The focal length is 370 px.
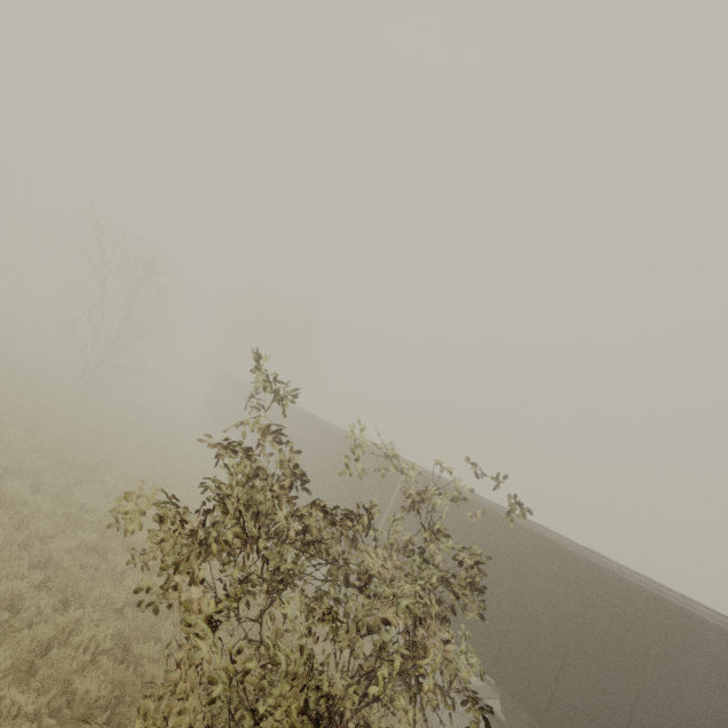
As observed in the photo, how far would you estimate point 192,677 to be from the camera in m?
2.72

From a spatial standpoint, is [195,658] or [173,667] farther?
[173,667]

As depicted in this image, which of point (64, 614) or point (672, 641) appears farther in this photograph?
point (672, 641)

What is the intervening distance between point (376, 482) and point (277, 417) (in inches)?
410

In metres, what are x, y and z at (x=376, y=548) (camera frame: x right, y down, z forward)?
(0.16, 2.48, 4.89)

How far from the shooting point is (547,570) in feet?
30.6

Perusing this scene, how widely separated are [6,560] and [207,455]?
1520 centimetres

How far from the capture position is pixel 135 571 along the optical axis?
8.82 metres

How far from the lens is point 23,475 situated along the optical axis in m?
10.2

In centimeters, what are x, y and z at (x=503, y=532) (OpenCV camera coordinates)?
(399, 486, 1050)

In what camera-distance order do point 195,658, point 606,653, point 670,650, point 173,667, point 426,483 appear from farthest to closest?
point 426,483, point 606,653, point 670,650, point 173,667, point 195,658

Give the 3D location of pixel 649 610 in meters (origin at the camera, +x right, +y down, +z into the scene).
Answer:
(6.03, 5.22, 7.73)

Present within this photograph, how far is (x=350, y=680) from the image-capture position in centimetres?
396

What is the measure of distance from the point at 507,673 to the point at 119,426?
2058cm

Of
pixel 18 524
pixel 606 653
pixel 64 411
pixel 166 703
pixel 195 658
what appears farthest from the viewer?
pixel 64 411

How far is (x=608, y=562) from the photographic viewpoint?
9080mm

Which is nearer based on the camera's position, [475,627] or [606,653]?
[606,653]

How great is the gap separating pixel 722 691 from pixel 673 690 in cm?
76

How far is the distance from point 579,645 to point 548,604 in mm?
905

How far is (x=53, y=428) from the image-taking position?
48.5 ft

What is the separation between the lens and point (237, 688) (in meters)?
3.74
